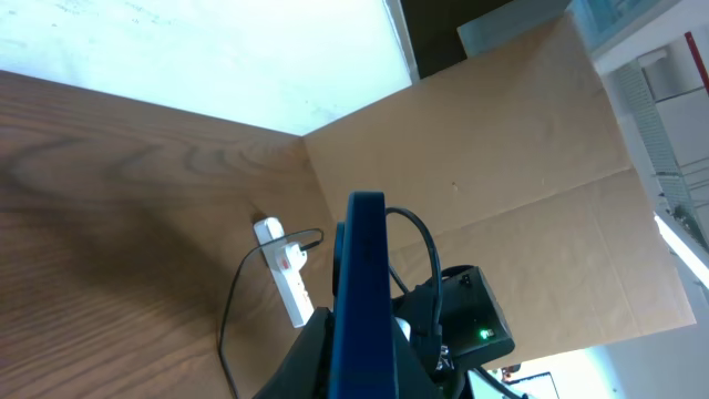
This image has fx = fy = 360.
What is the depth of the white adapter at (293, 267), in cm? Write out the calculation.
Real size ≈ 6.1 cm
Opposite edges: (273, 276), (305, 263)
Size in the image = sqrt((305 - 273)^2 + (276 - 263)^2) = 35 px
Distance from the camera = focal length * real size / size in the image = 360 * 6.1 / 35 = 62.7 cm
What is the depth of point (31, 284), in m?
0.298
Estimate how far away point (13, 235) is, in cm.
29.9
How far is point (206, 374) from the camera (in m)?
0.433
